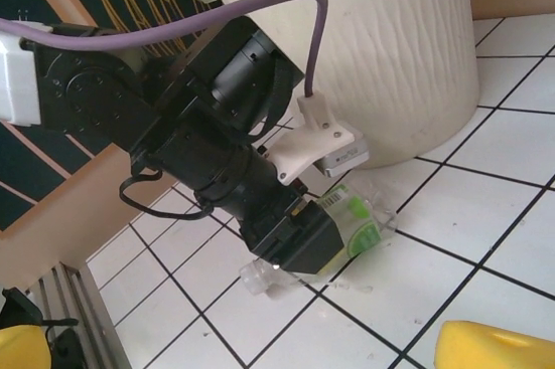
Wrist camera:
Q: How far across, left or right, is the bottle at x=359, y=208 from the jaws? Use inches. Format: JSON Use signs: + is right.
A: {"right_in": 4.5}
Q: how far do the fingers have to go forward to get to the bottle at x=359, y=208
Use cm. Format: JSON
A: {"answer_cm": 25.6}
